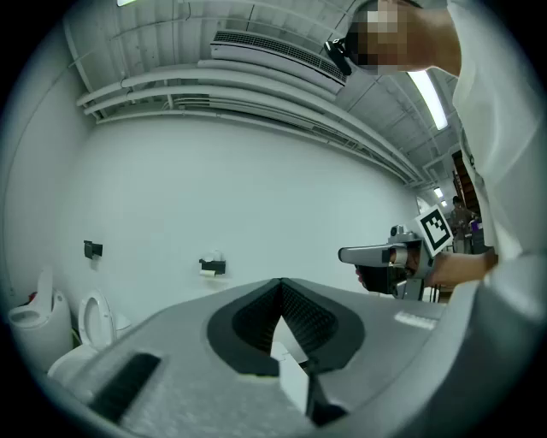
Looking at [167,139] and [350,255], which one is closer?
[350,255]

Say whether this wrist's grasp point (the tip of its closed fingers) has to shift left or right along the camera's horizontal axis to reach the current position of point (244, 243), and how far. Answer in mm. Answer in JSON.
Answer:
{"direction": "left", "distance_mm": 243}

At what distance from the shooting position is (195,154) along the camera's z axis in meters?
1.02

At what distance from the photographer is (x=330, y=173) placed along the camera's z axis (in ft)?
4.92

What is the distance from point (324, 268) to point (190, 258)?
1.15 m

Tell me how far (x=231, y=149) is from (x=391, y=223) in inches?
101.44

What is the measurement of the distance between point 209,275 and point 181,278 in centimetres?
25.5

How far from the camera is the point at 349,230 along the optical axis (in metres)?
1.37

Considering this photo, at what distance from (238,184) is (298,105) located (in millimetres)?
1048

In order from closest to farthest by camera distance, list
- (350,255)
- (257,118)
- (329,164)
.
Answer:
1. (350,255)
2. (257,118)
3. (329,164)

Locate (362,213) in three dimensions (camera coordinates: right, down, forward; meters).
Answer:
(1.169, -0.061, 1.525)

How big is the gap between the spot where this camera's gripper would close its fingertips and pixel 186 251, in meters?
0.99

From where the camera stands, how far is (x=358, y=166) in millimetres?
1791

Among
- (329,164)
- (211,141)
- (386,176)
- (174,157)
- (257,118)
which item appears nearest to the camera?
(174,157)

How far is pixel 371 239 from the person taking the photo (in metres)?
1.47

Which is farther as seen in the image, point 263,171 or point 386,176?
point 386,176

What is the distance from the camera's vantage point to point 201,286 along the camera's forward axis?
2.624ft

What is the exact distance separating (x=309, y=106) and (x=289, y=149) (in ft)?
1.84

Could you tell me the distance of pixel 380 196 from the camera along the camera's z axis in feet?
5.95

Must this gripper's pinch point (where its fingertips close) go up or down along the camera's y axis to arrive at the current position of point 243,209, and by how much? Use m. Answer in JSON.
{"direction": "up", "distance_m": 0.127}

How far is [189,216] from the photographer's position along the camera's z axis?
2.932 ft

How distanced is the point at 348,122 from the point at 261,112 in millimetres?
1091

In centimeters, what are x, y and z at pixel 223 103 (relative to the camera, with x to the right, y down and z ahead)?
(-56.1, -125.6, 107.5)

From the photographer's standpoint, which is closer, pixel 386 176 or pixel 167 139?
pixel 167 139

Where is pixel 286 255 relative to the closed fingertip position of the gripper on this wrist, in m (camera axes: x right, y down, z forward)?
(0.092, 0.263, 0.954)

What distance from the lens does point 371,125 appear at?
1341 mm

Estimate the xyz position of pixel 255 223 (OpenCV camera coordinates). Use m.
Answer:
(-0.156, 0.047, 1.050)
